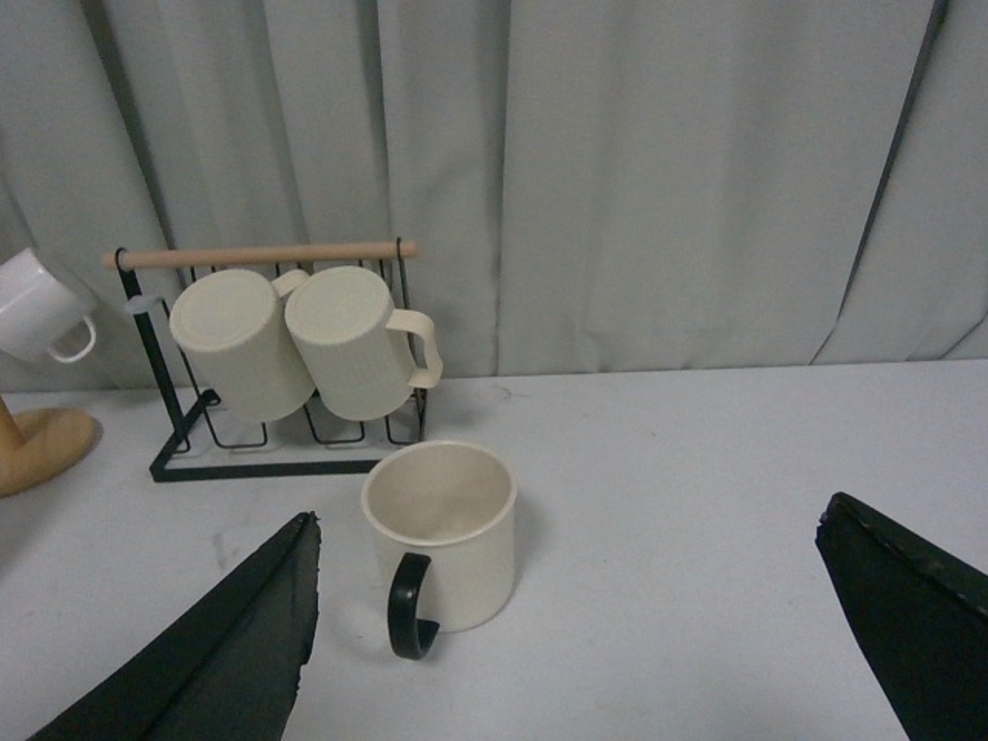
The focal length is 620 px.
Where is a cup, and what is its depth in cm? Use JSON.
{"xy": [437, 500], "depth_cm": 43.0}
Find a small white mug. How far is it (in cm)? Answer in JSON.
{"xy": [227, 317], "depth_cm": 42.1}
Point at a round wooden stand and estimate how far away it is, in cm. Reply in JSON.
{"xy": [42, 440], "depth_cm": 54.4}
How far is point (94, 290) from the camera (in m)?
0.546
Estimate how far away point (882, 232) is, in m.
0.544
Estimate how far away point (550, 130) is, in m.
0.476
